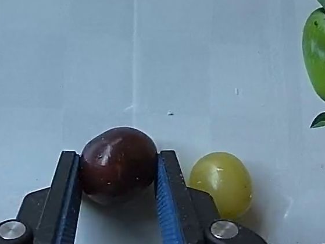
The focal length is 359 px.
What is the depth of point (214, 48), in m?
0.149
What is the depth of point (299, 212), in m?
0.133
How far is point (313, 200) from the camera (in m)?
0.135
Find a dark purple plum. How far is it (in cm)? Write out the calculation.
Pixel: (118, 172)
Endpoints: (101, 133), (133, 196)
Span in pixels = √((133 - 101)² + (196 - 133)²) = 71 px
Real span ≈ 2.3 cm
Distance = focal length · real span / span in pixels = 359 · 2.3 / 71 = 11.6 cm
